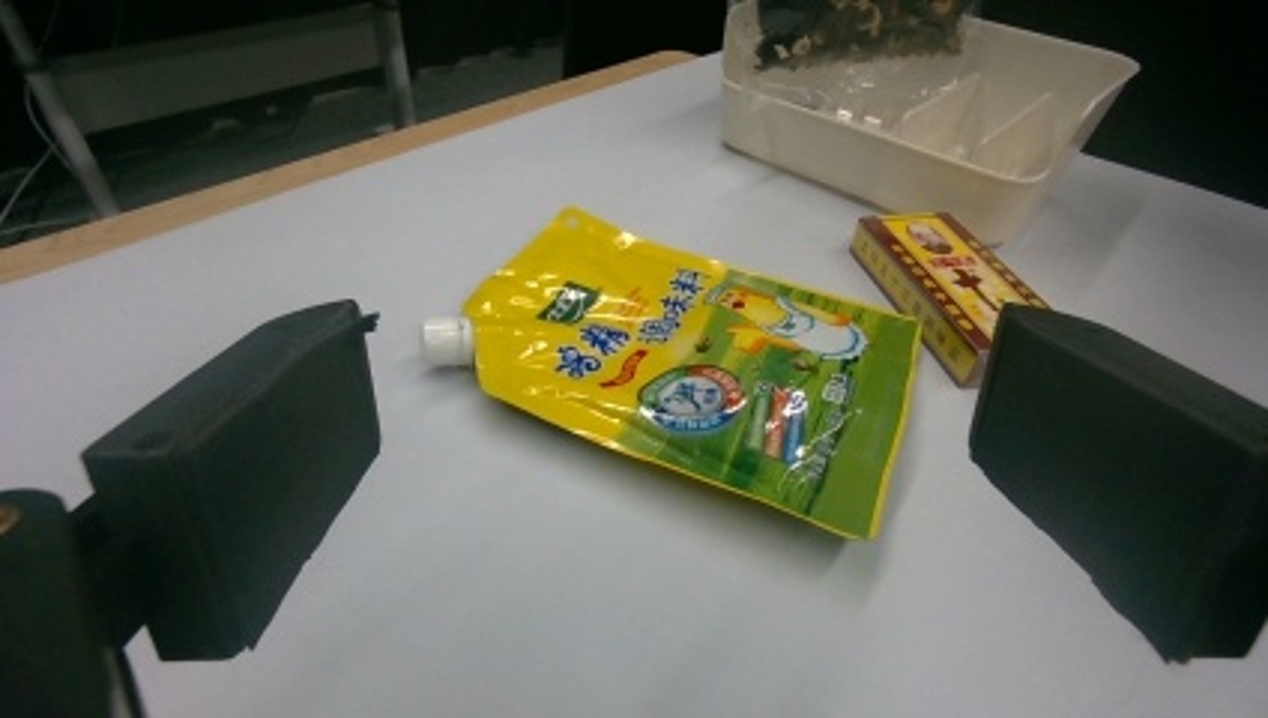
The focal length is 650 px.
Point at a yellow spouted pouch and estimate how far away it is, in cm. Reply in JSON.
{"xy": [734, 375], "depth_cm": 26.9}
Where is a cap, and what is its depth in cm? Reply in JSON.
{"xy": [447, 330], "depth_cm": 27.6}
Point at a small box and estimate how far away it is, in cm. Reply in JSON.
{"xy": [943, 279], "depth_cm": 33.1}
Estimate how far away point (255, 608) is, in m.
0.066
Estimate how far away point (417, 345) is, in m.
0.299
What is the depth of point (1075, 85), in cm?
42.4
